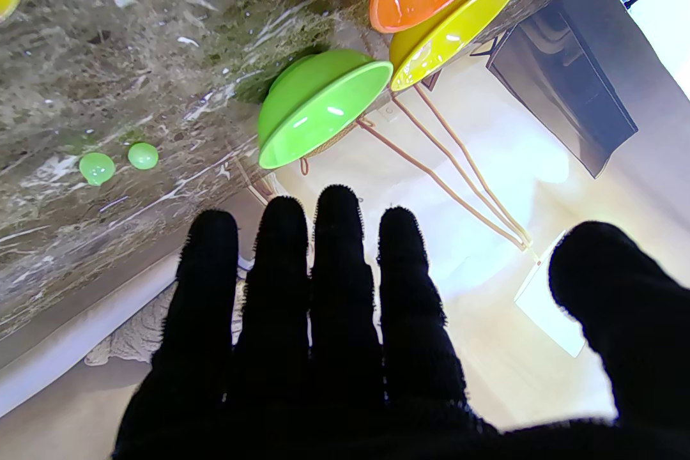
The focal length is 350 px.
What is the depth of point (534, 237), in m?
0.81
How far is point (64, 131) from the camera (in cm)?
19.5
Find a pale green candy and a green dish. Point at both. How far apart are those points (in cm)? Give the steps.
Pale green candy: pixel (96, 167), depth ≈ 22.6 cm
Green dish: pixel (326, 88), depth ≈ 25.9 cm
Gap in the image plane ≈ 16.3 cm
Depth gap = 25.9 - 22.6 = 3.3 cm
Total distance = √(gap in the image plane² + depth gap²) = √(16.3² + 3.3²) = 16.6 cm
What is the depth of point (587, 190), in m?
0.91
